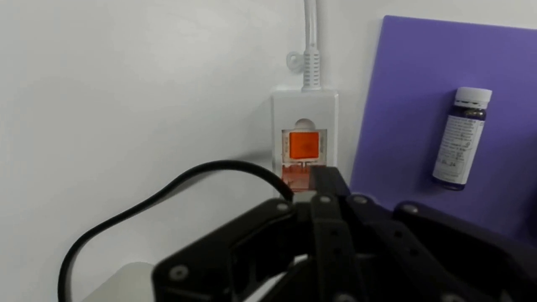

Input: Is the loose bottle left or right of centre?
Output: right
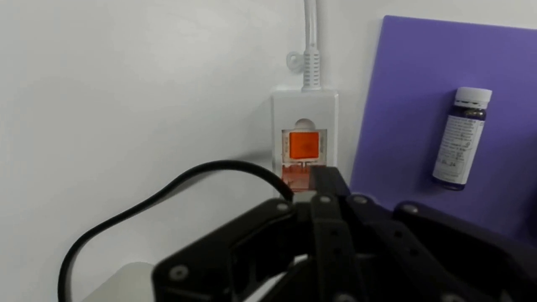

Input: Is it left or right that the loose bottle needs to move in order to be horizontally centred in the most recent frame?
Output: left
